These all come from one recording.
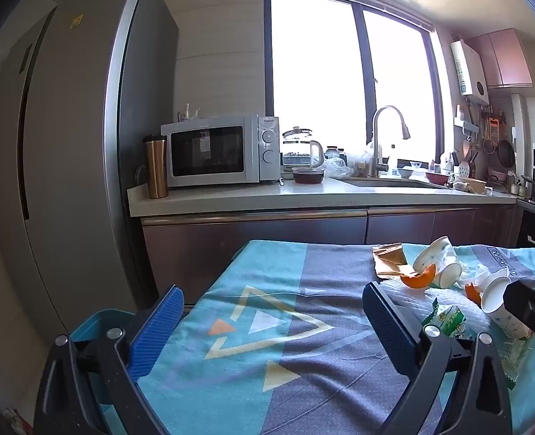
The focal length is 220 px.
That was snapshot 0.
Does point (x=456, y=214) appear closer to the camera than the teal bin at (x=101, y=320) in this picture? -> no
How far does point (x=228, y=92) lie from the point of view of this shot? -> around 104.2 cm
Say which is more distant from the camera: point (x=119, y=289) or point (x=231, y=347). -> point (x=119, y=289)
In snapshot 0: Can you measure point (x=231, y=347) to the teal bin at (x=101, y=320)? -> around 29.4 cm
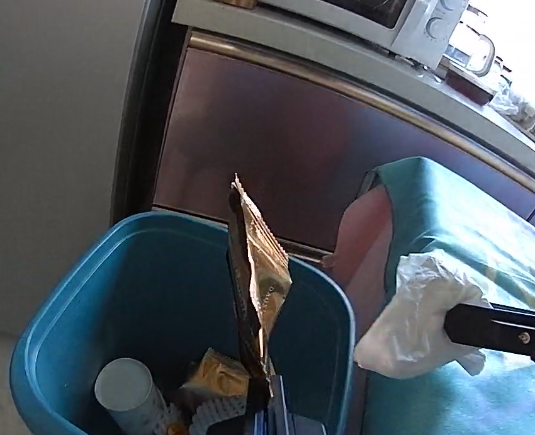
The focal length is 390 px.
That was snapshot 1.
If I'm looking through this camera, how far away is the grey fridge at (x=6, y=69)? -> around 42.8 cm
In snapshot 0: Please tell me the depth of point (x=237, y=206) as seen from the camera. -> around 62.8 cm
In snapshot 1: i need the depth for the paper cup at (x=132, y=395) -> around 29.0 cm
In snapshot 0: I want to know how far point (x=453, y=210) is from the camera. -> around 70.8 cm
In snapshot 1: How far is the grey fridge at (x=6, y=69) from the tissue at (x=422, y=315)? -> around 57.1 cm
